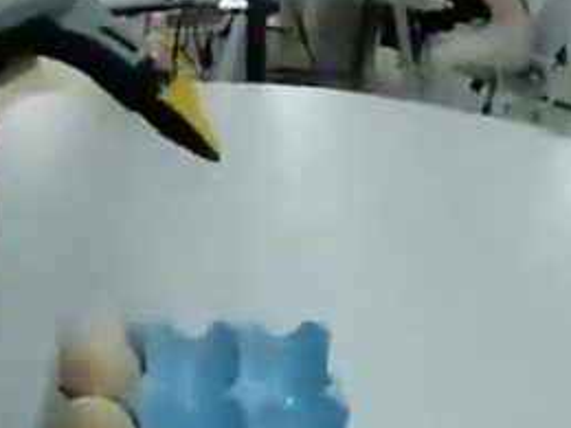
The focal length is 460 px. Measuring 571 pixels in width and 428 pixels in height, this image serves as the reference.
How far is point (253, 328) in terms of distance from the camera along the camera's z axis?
0.237 metres

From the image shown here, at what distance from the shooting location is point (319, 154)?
461 millimetres

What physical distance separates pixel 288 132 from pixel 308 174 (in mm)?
84

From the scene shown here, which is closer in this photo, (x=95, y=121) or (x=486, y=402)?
(x=486, y=402)

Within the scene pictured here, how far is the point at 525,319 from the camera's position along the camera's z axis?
31.8 centimetres

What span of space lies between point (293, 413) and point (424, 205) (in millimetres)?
264

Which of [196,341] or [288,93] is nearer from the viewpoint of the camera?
[196,341]

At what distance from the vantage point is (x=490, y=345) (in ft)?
0.952

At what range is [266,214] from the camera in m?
0.368

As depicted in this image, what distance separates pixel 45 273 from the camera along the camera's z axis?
0.946ft

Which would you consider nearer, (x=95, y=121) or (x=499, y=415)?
(x=499, y=415)

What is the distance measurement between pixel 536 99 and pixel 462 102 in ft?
1.312

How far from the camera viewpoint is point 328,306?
296 mm

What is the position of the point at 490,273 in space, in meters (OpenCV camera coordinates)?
(0.170, 0.040, 0.353)

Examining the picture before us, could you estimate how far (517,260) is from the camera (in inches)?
14.78

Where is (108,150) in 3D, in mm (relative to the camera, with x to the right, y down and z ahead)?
(-170, -68, 431)

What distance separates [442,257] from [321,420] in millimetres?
199
